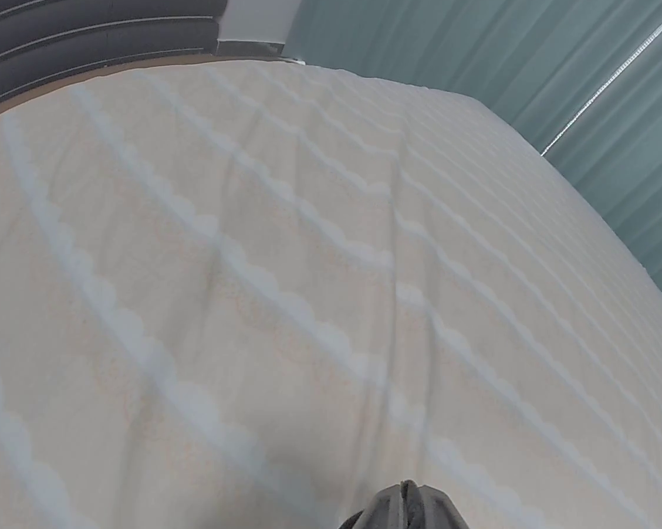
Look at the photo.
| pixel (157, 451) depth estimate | 4 inches |
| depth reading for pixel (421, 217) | 12 inches |
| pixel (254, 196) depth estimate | 9 inches |
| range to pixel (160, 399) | 5 inches |
